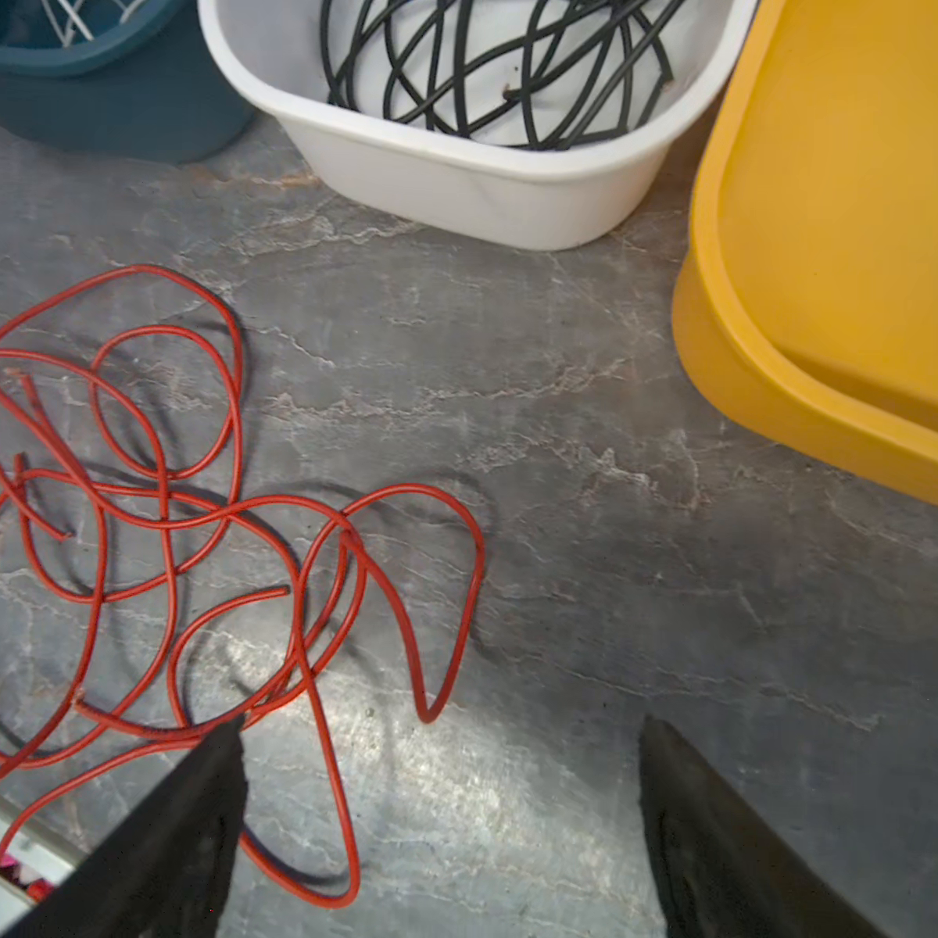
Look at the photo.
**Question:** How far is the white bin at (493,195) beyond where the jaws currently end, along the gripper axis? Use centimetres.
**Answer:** around 11.4 cm

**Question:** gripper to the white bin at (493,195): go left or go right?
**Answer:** right

